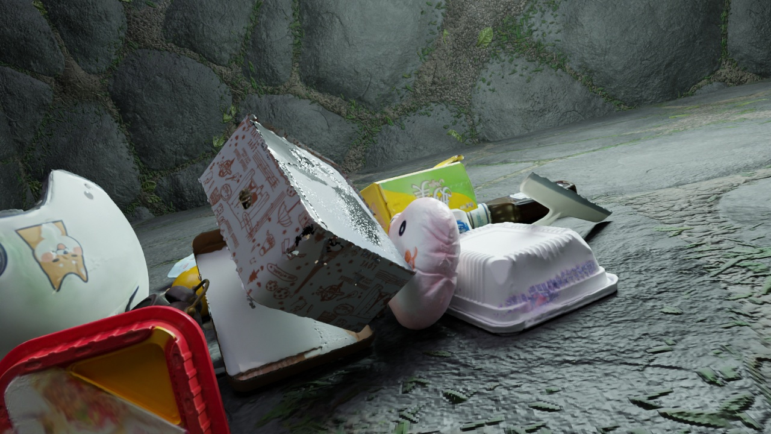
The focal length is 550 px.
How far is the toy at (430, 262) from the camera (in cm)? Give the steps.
Endpoints: (425, 196), (423, 328)
Real size ≈ 12.7 cm
Apparent size = sqrt((425 - 423)^2 + (328 - 196)^2) = 132 px
Distance = focal length * real size / apparent size = 550 * 12.7 / 132 = 52.9 cm
